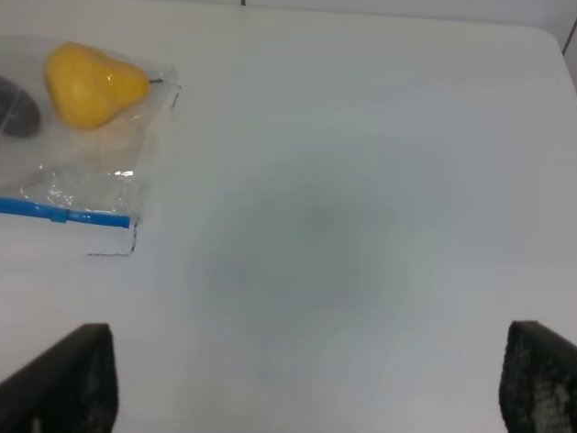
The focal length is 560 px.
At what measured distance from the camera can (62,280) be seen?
443 mm

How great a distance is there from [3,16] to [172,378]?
533 millimetres

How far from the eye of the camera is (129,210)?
0.492 metres

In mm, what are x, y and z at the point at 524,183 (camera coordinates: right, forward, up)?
(219, 522, 30)

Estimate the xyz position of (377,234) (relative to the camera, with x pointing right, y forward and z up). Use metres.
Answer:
(0.076, 0.479, -0.015)

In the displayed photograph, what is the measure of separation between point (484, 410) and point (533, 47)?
46.9 centimetres

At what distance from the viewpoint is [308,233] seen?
479mm

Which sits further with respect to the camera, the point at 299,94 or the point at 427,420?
the point at 299,94

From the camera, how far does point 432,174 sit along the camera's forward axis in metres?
0.527

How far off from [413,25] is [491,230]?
0.328 metres

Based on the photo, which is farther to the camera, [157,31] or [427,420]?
[157,31]

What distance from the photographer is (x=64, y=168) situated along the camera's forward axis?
522 mm

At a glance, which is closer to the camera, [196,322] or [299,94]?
[196,322]

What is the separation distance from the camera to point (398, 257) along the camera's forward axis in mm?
464

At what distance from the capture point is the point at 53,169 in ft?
1.707

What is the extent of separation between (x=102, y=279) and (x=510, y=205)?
0.356 meters

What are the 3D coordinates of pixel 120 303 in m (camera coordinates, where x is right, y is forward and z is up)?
(-0.128, 0.431, -0.066)

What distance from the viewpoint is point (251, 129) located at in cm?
56.3

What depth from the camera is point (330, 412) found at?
0.378 metres

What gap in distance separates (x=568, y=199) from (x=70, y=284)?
435mm

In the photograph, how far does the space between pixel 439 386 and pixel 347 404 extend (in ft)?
0.219
